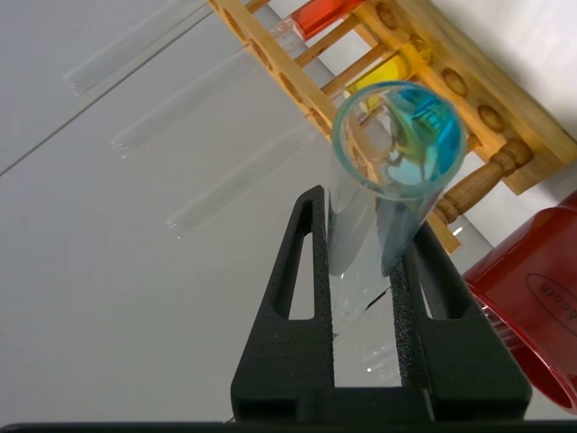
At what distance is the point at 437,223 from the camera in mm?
187

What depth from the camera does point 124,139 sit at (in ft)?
1.579

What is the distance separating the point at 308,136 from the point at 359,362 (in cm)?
24.9

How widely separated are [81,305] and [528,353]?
44.3cm

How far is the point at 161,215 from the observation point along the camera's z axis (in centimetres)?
45.7

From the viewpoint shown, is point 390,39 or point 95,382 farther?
point 95,382

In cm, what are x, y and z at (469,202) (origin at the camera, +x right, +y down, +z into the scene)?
(9.5, -0.7, 19.5)

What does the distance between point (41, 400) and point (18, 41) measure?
16.94 inches

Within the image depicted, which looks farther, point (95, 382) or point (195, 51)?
point (195, 51)

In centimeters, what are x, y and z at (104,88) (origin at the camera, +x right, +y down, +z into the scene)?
(-22.4, -15.7, 49.5)

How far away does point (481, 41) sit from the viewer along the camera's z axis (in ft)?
0.633

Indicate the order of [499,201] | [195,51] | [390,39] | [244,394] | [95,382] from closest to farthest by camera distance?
[244,394] → [390,39] → [499,201] → [95,382] → [195,51]

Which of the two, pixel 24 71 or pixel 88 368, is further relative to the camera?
pixel 24 71

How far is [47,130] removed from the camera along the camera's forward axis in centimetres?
49.6

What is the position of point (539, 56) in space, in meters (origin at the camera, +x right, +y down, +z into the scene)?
(0.116, -0.074, 0.167)

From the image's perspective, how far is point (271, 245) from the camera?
428mm

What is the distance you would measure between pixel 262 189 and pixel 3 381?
353 mm

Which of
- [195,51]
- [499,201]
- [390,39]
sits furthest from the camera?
[195,51]

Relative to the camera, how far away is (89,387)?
440mm

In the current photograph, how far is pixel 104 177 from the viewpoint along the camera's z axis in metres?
0.478

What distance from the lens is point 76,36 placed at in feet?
1.661

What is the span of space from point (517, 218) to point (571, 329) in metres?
0.161

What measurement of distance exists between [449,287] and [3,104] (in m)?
0.587
